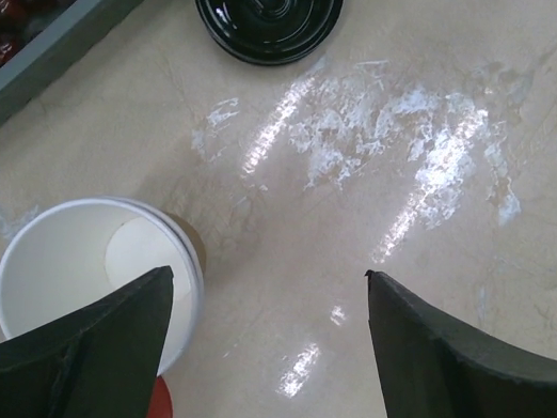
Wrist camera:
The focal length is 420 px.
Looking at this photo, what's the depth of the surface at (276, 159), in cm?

About 28.7cm

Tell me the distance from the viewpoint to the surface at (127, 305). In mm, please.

About 107mm

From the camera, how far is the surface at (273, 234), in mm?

About 290mm

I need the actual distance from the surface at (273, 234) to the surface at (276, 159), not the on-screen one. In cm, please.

About 5.2cm

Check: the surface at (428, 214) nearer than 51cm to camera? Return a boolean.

True

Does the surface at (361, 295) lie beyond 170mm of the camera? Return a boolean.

True

